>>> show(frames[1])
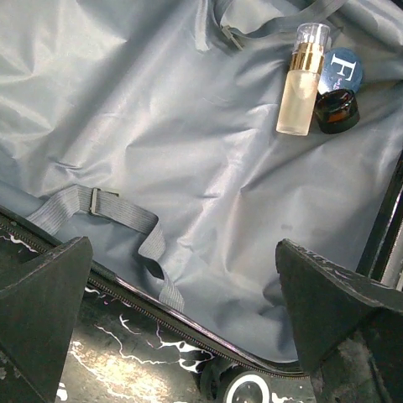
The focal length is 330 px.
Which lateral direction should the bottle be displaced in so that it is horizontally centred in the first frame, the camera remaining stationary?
left
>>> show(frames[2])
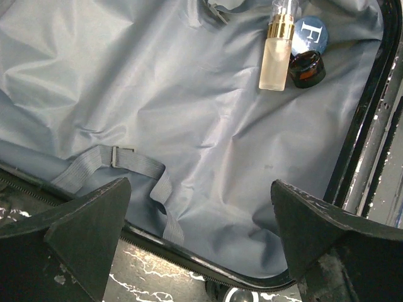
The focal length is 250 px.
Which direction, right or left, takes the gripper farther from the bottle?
left
